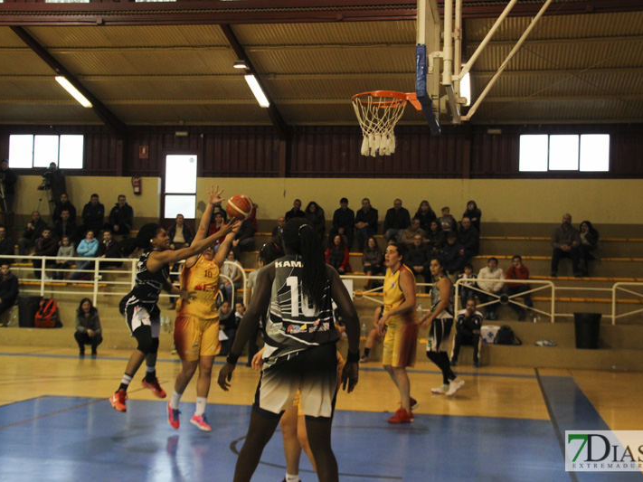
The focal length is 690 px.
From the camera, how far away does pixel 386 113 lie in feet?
39.3

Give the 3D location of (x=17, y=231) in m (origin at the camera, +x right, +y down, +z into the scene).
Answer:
(-9.35, -0.28, 21.23)

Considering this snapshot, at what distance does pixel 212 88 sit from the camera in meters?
19.8

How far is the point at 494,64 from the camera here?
56.7 feet

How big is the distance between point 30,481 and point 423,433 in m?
3.77

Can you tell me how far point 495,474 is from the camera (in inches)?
219

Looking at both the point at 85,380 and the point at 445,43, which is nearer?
the point at 445,43

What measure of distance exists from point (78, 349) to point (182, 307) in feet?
28.0

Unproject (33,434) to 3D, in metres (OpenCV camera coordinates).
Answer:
(-2.72, 1.83, 6.52)

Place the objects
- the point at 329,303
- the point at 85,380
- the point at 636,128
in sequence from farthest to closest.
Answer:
1. the point at 636,128
2. the point at 85,380
3. the point at 329,303

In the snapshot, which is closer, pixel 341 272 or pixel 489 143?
pixel 341 272

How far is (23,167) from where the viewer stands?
23.0 meters

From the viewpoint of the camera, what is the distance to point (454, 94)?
8450 millimetres

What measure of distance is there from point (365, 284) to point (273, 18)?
6.59m

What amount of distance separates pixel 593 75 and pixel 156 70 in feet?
37.9

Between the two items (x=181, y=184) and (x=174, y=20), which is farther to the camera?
(x=181, y=184)

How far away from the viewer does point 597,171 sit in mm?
20477

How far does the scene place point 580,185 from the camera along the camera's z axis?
19.3m

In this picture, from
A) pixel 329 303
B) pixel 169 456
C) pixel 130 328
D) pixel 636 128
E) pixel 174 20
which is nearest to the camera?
pixel 329 303

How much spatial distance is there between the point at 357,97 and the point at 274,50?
21.6 feet

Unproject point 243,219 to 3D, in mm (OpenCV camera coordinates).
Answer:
(-773, -216, 6889)

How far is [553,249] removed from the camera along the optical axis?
691 inches

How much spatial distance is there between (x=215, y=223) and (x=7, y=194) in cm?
747
